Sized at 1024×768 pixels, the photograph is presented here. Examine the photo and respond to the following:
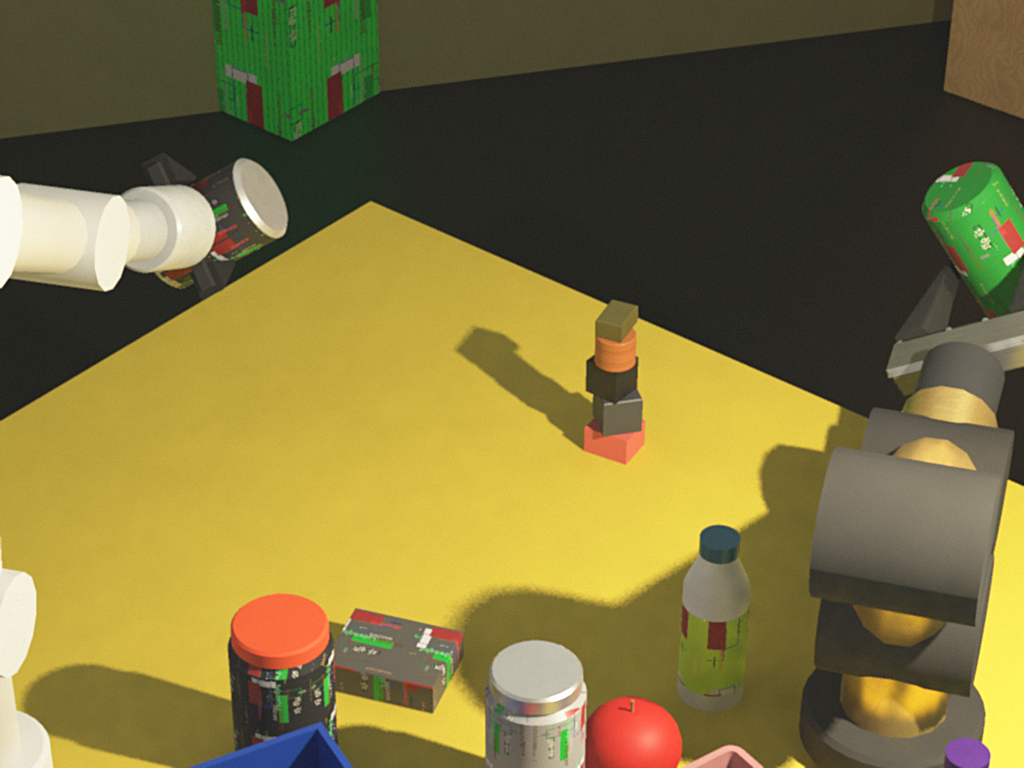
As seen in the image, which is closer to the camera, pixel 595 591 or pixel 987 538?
pixel 987 538

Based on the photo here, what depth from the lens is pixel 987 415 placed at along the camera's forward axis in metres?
2.068

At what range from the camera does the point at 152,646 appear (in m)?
2.002

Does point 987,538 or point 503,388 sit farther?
point 503,388

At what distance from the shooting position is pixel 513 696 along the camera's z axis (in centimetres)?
175.9

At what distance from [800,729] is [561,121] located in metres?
2.522

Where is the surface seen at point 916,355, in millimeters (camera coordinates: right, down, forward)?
(337, -24, 2165)

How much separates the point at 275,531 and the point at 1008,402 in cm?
179.6

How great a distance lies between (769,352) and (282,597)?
6.578 ft

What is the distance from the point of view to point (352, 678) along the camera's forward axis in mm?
1946

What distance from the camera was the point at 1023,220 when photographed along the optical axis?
220.9cm

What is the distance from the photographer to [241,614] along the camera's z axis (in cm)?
183.7

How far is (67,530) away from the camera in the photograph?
212.0 centimetres

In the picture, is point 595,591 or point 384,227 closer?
point 595,591

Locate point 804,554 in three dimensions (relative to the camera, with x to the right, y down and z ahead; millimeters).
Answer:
(237, 138, 2100)

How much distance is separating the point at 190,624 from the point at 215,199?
371 mm

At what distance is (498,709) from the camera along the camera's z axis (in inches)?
69.84

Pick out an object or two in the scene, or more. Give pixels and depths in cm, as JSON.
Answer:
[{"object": "block", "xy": [616, 321], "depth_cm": 213.4}, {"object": "cube", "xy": [610, 381], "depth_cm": 216.0}]
